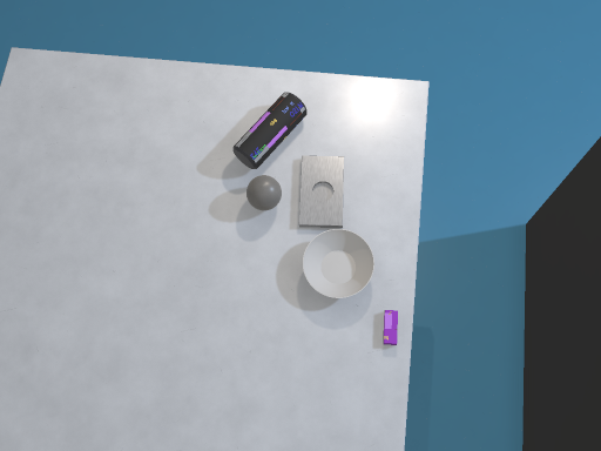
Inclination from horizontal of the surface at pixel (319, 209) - 0 deg
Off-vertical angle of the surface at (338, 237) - 47 deg
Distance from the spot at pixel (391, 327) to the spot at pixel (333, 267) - 13 cm
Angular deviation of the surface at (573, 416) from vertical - 0 deg
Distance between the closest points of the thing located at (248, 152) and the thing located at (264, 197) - 2 cm
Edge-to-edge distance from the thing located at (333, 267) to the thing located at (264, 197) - 8 cm
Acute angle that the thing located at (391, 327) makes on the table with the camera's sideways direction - 86 deg
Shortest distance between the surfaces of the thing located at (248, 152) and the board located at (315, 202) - 4 cm
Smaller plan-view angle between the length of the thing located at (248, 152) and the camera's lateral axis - 50 deg
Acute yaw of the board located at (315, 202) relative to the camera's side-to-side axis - 88 deg
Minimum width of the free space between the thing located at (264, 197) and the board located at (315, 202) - 3 cm
